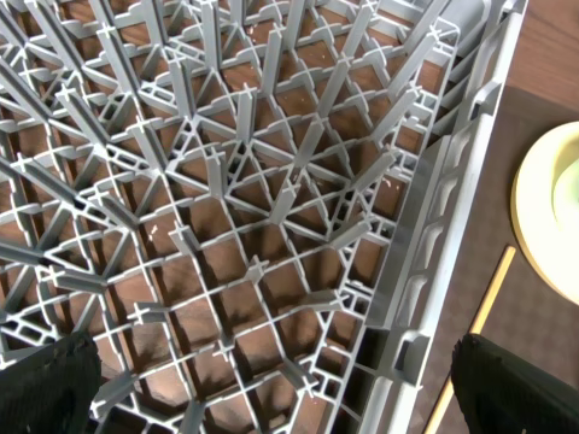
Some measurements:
Operator: Work out how far the spot at <34, 216> is from the spot at <31, 311>. [meters] Return JSON.
Robot: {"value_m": 0.076}
Operator: From this vantage point, how far off is the spot at <157, 158>? [meters] Return JSON.
Robot: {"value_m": 0.299}
Operator: How far is the spot at <534, 70> from me, looking through this camera? [meters] Return JSON.
Robot: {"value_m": 0.420}
Operator: What's the distance to the spot at <352, 412> from the camera position? [meters] Return JSON.
Robot: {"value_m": 0.304}
